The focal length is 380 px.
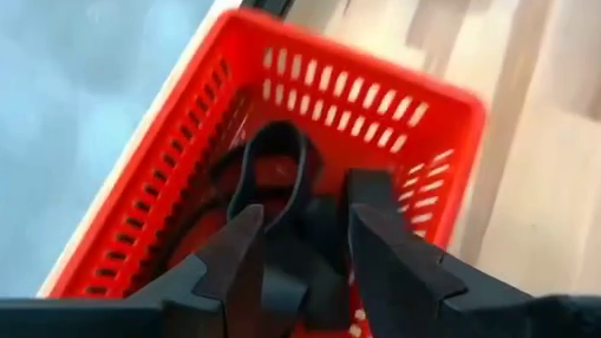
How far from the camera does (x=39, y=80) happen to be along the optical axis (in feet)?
2.868

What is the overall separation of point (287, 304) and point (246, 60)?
0.341ft

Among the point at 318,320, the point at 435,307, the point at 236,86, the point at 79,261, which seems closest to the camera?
the point at 435,307

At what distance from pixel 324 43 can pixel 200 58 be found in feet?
0.159

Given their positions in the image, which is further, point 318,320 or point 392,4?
point 392,4

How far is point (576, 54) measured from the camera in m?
0.210

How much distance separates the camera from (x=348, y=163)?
0.189m

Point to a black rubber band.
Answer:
[276,166]

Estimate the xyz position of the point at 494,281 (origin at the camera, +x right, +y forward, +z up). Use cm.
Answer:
(3.2, 6.6, -1.9)

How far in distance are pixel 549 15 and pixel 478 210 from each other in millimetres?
121

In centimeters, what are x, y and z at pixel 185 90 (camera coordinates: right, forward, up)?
(-4.3, 14.1, 3.0)

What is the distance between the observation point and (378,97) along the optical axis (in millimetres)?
158

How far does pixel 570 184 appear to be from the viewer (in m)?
0.191

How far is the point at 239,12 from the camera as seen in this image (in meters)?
0.150

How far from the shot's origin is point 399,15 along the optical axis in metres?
0.216

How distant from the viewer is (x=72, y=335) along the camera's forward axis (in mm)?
35

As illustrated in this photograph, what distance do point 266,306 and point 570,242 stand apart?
0.477 feet

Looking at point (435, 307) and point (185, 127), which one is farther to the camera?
point (185, 127)

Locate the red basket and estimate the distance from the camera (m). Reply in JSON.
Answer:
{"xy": [368, 72], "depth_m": 0.151}
